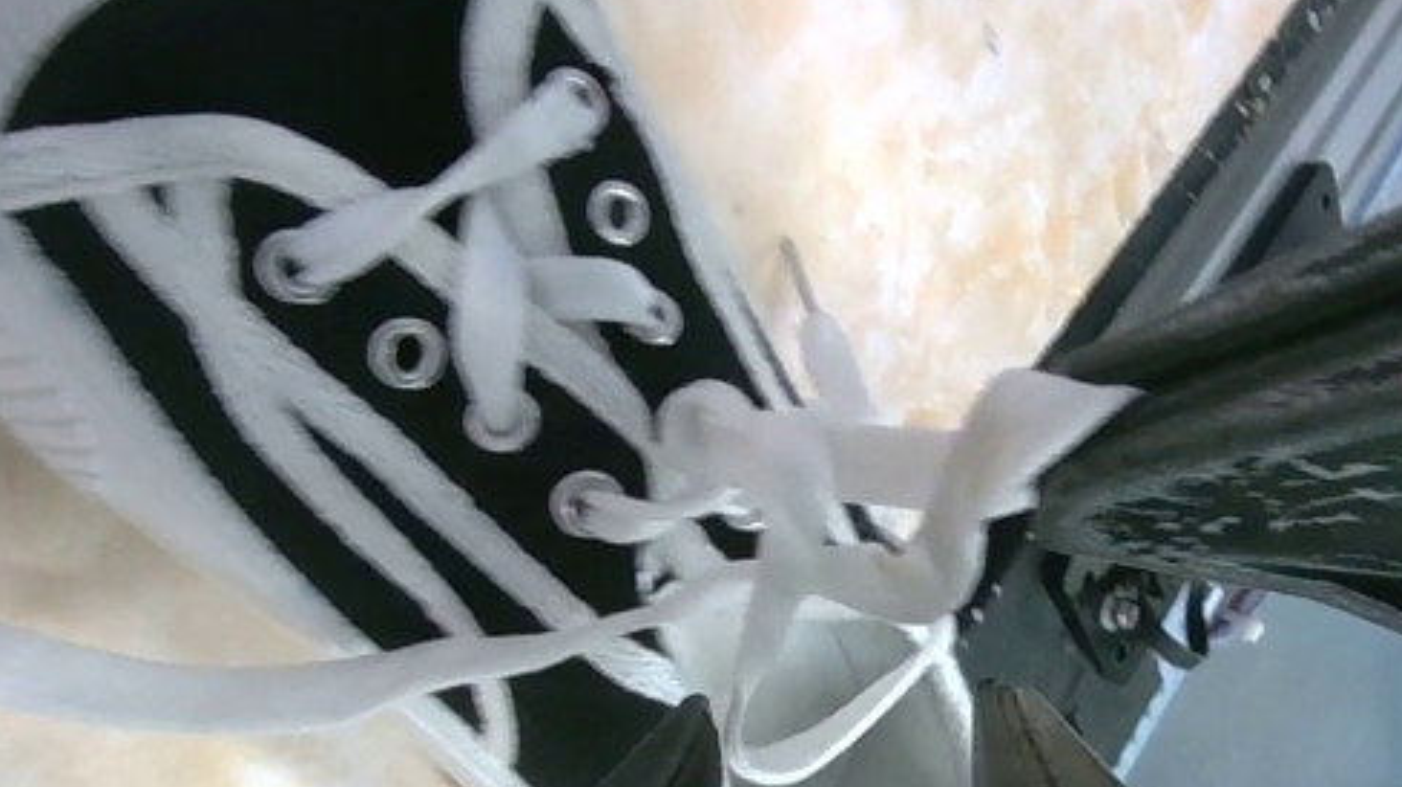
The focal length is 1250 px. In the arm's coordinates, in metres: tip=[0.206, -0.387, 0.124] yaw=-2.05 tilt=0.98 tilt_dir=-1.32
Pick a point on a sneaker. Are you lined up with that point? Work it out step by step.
Sneaker: at (211, 124)
Spot straight below the gripper: (666, 647)
Error right in the image ~ -0.042 m
Error up in the image ~ 0.067 m
Image right, in the arm's axes = (cos(yaw), sin(yaw)) = (cos(-2.05), sin(-2.05)) = (-0.461, -0.887)
Image up, in the arm's axes = (-sin(yaw), cos(yaw)) = (0.887, -0.461)
Move = error right * image right + error up * image up = -0.042 * (-0.461, -0.887) + 0.067 * (0.887, -0.461) = (0.079, 0.006) m
Target = tip + move = (0.206, -0.387) + (0.079, 0.006) = (0.285, -0.381) m
Distance to move = sqrt(0.079**2 + 0.006**2) = 0.079 m
Lined up (within 0.02 m)? 0.079 >= 0.02, so no
